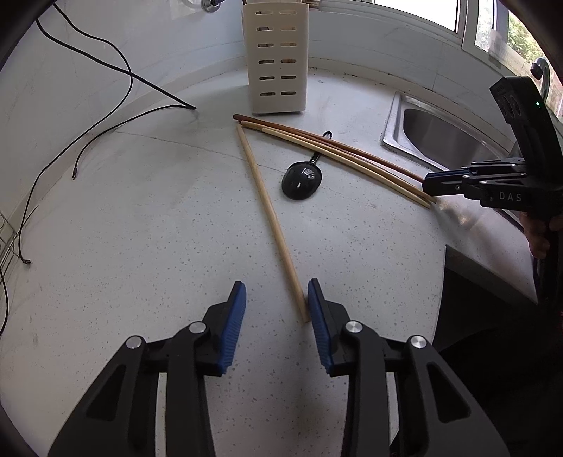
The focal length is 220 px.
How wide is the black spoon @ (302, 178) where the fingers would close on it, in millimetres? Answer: Something like 36 millimetres.
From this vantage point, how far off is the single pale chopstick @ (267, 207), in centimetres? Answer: Its depth is about 16.5 centimetres.
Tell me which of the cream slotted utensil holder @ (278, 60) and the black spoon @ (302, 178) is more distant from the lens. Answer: The cream slotted utensil holder is further.
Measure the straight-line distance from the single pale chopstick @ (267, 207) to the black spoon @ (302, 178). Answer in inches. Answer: My estimate is 1.5 inches.
